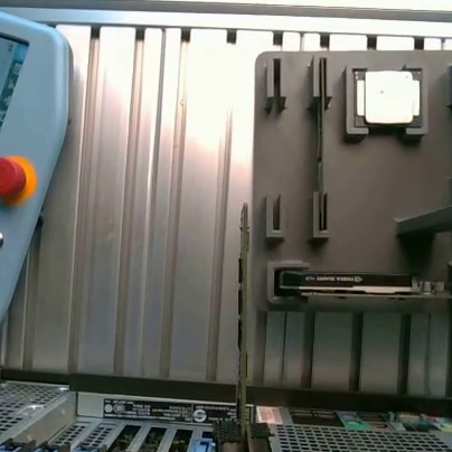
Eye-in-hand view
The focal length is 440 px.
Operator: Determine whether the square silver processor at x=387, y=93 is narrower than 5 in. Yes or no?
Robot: Yes.
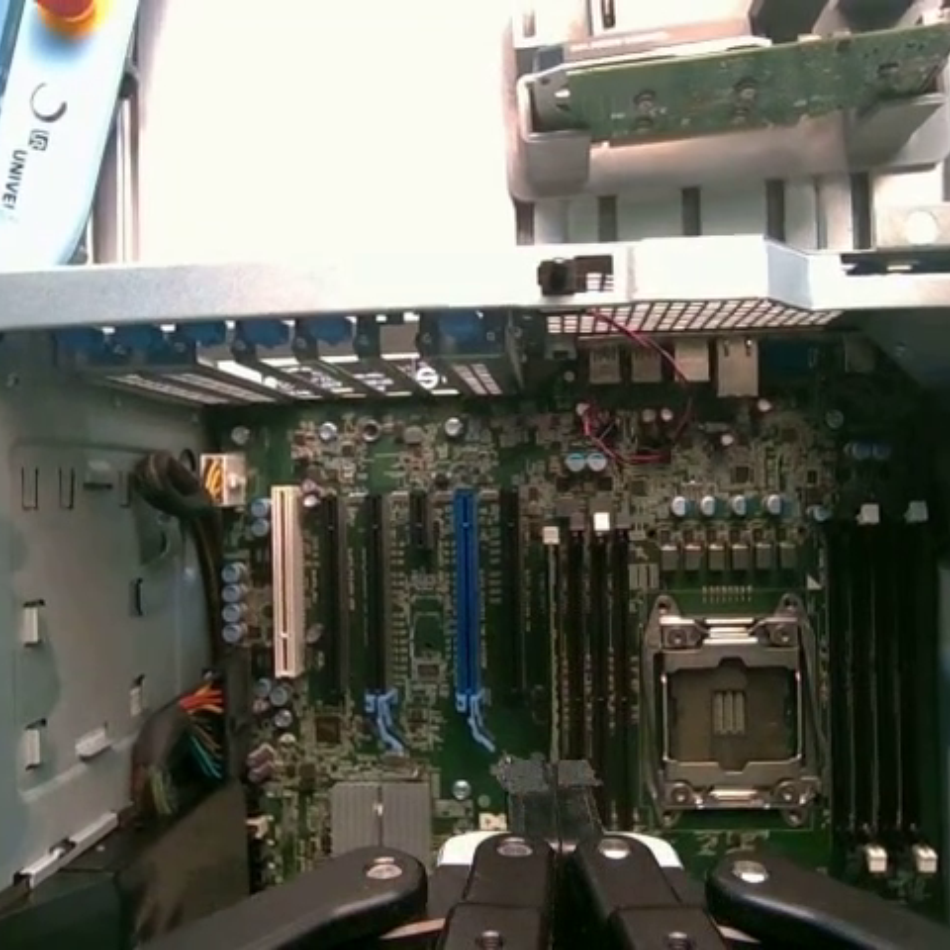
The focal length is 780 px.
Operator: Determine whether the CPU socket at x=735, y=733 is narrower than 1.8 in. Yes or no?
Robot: No.
